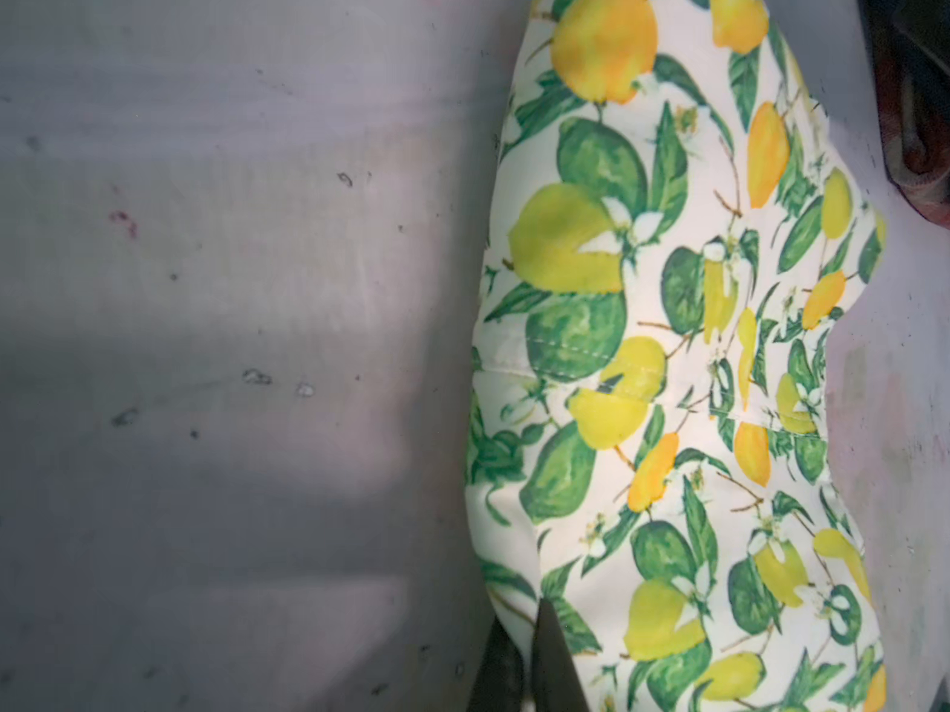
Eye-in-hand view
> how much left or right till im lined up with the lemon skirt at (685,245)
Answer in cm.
4.2 cm right.
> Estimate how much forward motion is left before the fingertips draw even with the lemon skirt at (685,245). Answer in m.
0.044 m.
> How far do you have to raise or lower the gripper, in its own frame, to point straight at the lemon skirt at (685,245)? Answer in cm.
7.1 cm up.
